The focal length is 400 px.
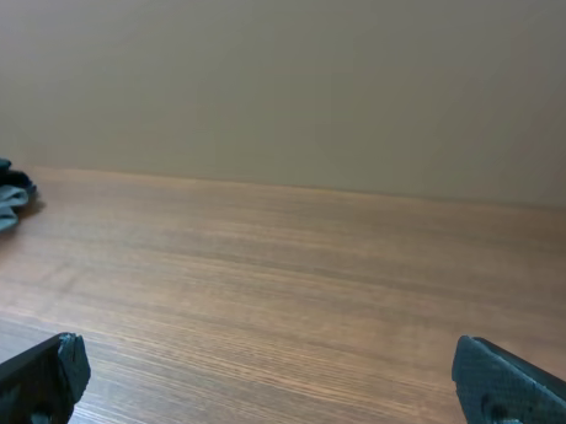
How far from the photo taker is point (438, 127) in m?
0.547

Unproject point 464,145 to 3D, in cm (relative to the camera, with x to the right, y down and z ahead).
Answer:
(24.7, -9.1, 55.0)

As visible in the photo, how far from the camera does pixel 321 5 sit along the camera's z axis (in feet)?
1.692

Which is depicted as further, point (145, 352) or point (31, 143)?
point (31, 143)

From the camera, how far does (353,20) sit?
513 mm

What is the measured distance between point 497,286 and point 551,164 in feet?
0.752

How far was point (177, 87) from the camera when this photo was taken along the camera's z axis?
2.055ft

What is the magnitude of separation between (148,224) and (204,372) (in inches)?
11.32

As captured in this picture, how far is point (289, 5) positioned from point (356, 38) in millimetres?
99

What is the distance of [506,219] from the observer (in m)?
0.533

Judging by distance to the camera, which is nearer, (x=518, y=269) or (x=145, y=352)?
(x=145, y=352)

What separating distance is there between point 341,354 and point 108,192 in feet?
1.614

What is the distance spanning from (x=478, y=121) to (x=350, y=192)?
20.1 centimetres

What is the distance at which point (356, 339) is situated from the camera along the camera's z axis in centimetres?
35.0

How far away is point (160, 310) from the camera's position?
1.279ft

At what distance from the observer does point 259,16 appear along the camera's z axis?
0.543 meters

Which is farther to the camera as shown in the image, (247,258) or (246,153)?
(246,153)

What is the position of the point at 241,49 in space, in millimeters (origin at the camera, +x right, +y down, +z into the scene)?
(-60, -234, 570)

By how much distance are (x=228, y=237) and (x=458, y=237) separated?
11.27 inches

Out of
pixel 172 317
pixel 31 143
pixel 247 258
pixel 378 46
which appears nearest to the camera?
pixel 172 317

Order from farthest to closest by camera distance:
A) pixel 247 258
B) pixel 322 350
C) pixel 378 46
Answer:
pixel 378 46 → pixel 247 258 → pixel 322 350

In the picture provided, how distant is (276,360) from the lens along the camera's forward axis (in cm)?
33.0

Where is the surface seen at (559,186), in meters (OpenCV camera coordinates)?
(0.369, -0.035, 0.540)
